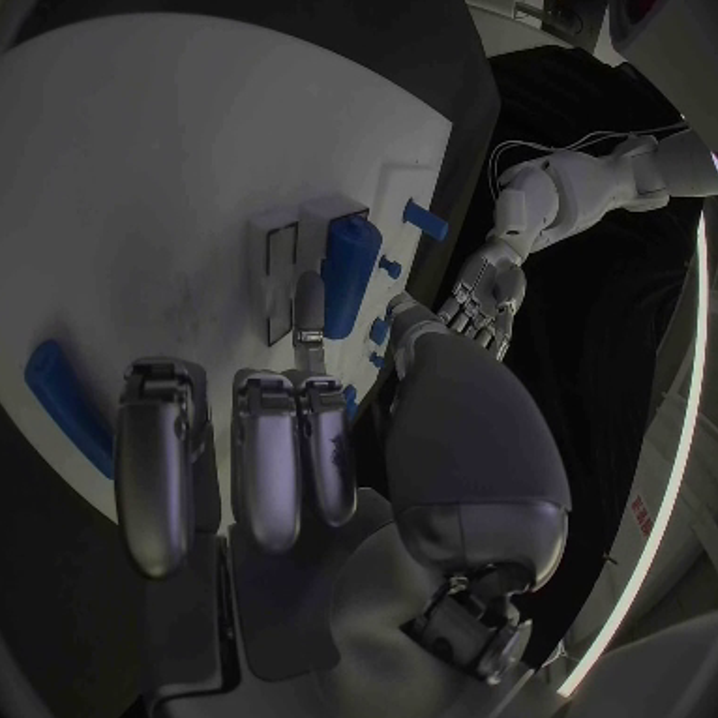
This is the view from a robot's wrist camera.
depth order the surface at (443, 162) vs the surface at (306, 77) - farther = The surface at (443, 162)
the surface at (576, 420) camera range = 0.720 metres
the surface at (372, 179) farther than the surface at (179, 285) by = 0.080 metres
the surface at (411, 195) camera range = 0.217 metres
Distance (the surface at (344, 246), the surface at (372, 179)) = 0.071 metres
depth to the surface at (344, 246) = 0.121 metres
